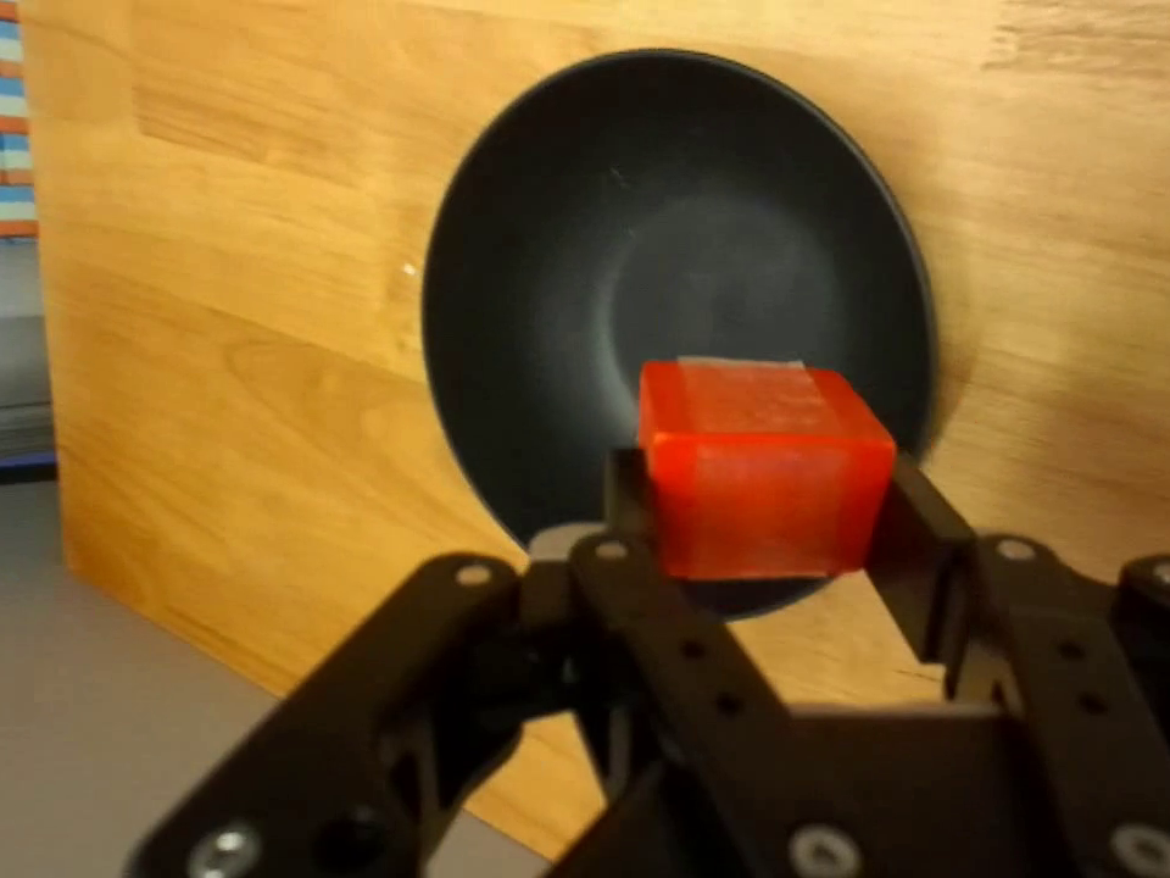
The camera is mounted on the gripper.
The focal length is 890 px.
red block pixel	(769, 493)
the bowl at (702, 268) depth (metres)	0.309
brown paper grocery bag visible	No.
